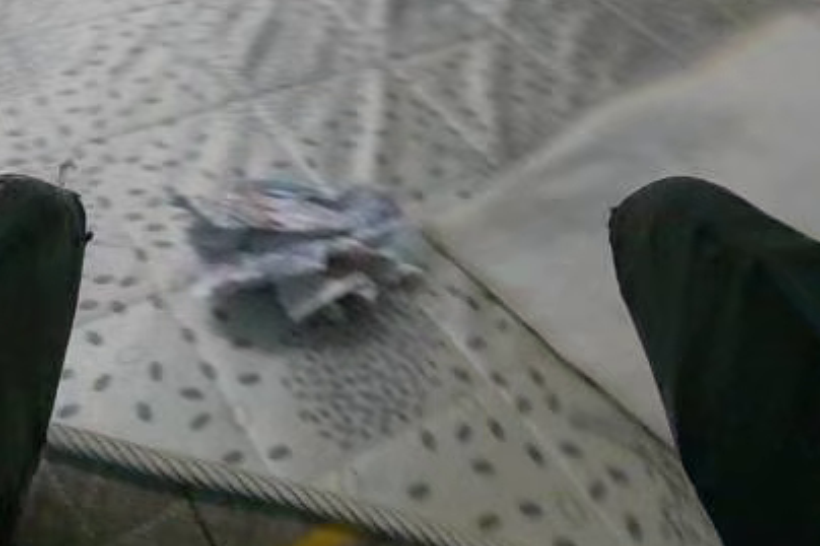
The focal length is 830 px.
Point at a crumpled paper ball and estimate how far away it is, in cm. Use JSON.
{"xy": [297, 248], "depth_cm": 34.0}
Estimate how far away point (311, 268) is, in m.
0.328
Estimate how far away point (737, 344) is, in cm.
7.7
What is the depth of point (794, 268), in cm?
7.3
